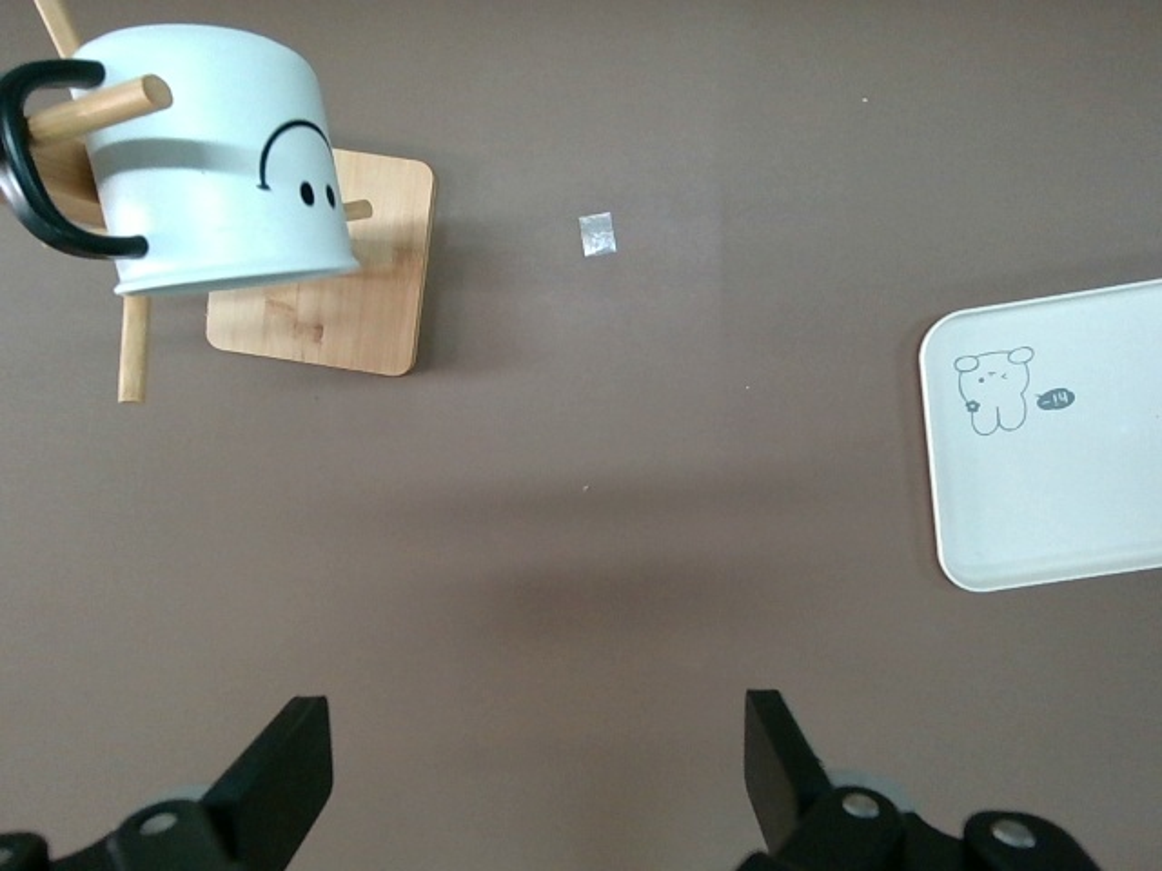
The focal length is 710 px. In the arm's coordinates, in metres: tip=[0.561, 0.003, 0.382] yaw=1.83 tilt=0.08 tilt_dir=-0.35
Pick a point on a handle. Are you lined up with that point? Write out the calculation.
Handle: pixel (33, 204)
Going straight down, the gripper lands at: (595, 448)
Offset right in the image ≈ -0.155 m
Offset up in the image ≈ 0.128 m
Image right, in the arm's axes = (cos(yaw), sin(yaw)) = (cos(1.83), sin(1.83)) = (-0.256, 0.967)
Image up, in the arm's axes = (-sin(yaw), cos(yaw)) = (-0.967, -0.256)
Move = offset right * image right + offset up * image up = -0.155 * (-0.256, 0.967) + 0.128 * (-0.967, -0.256) = (-0.084, -0.183) m
New position = tip + move = (0.561, 0.003) + (-0.084, -0.183) = (0.477, -0.180) m
Distance to move = sqrt((-0.084)^2 + (-0.183)^2) = 0.201 m
Lined up (within 0.02 m)? 0.201 >= 0.02, so no
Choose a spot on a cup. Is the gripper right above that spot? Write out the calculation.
Cup: pixel (215, 185)
Going straight down, the gripper lands at: (595, 448)
Offset right in the image ≈ -0.120 m
Offset up in the image ≈ 0.140 m
Image right, in the arm's axes = (cos(yaw), sin(yaw)) = (cos(1.83), sin(1.83)) = (-0.256, 0.967)
Image up, in the arm's axes = (-sin(yaw), cos(yaw)) = (-0.967, -0.256)
Move = offset right * image right + offset up * image up = -0.120 * (-0.256, 0.967) + 0.140 * (-0.967, -0.256) = (-0.105, -0.152) m
New position = tip + move = (0.561, 0.003) + (-0.105, -0.152) = (0.456, -0.149) m
Distance to move = sqrt((-0.105)^2 + (-0.152)^2) = 0.185 m
Lined up (within 0.02 m)? 0.185 >= 0.02, so no
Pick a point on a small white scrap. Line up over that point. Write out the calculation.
Small white scrap: pixel (600, 240)
Going straight down, the gripper lands at: (595, 448)
Offset right in the image ≈ 0.006 m
Offset up in the image ≈ 0.157 m
Image right, in the arm's axes = (cos(yaw), sin(yaw)) = (cos(1.83), sin(1.83)) = (-0.256, 0.967)
Image up, in the arm's axes = (-sin(yaw), cos(yaw)) = (-0.967, -0.256)
Move = offset right * image right + offset up * image up = 0.006 * (-0.256, 0.967) + 0.157 * (-0.967, -0.256) = (-0.153, -0.034) m
New position = tip + move = (0.561, 0.003) + (-0.153, -0.034) = (0.408, -0.031) m
Distance to move = sqrt((-0.153)^2 + (-0.034)^2) = 0.157 m
Lined up to begin with (within 0.02 m)? 0.157 >= 0.02, so no
